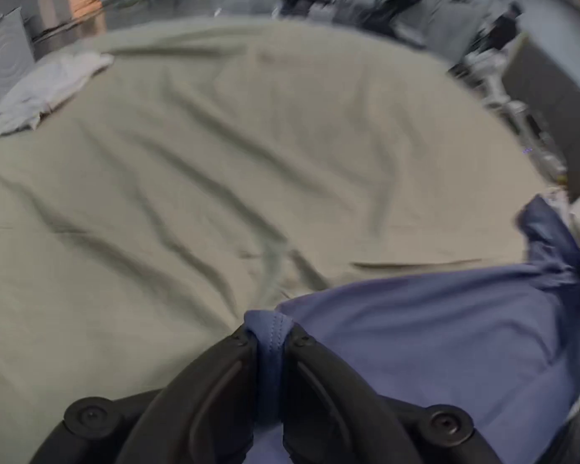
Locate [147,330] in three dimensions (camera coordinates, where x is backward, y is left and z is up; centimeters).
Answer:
(-13.8, 9.9, -7.0)

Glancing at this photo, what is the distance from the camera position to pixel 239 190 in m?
0.202

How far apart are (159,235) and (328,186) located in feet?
0.514

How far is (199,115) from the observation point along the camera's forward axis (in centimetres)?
23.9

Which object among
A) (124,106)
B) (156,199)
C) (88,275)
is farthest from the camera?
(124,106)

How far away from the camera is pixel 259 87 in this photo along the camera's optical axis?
0.286m

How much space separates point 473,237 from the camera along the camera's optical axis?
241 millimetres

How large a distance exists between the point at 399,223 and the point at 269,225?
0.129 m

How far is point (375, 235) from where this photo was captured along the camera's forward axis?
20.9 centimetres

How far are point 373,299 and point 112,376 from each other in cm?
20.0

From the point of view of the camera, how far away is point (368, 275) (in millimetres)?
189

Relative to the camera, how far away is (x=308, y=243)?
192mm

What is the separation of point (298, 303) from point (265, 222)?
72 millimetres

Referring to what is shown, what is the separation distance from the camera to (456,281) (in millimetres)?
188

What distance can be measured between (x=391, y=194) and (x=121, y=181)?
0.272m

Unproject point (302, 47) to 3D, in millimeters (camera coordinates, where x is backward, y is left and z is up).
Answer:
(-398, -32, 384)

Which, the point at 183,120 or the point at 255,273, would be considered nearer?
the point at 255,273

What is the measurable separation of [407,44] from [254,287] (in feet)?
8.792

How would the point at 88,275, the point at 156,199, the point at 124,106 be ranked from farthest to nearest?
the point at 124,106 → the point at 156,199 → the point at 88,275

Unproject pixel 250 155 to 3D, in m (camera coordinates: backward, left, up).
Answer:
(-0.223, 0.039, 0.075)

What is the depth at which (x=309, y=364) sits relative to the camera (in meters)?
0.079

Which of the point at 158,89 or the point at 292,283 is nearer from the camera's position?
the point at 292,283

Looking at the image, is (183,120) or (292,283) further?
(183,120)
